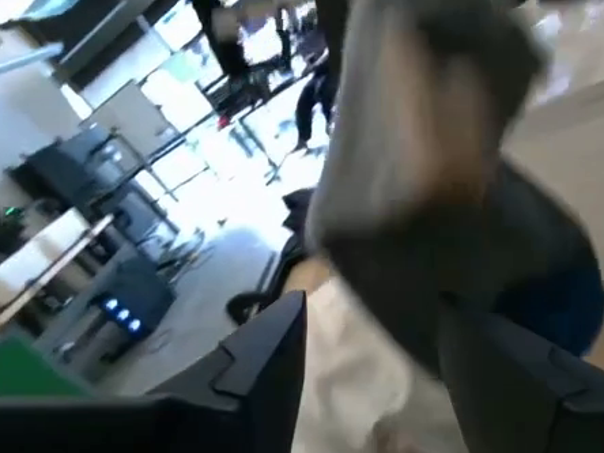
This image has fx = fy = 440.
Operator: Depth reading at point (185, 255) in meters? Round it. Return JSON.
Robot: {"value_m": 4.6}
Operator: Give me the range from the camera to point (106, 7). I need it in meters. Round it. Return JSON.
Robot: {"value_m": 4.6}
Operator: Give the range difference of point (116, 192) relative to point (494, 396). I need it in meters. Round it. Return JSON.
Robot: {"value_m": 4.3}
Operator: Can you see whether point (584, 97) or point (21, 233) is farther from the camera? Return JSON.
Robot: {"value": "point (21, 233)"}
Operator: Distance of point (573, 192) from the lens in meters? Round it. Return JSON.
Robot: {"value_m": 0.3}
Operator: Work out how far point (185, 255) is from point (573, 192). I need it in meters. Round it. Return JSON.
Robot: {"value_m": 4.5}
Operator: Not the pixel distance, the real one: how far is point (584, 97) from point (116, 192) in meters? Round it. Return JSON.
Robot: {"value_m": 4.6}
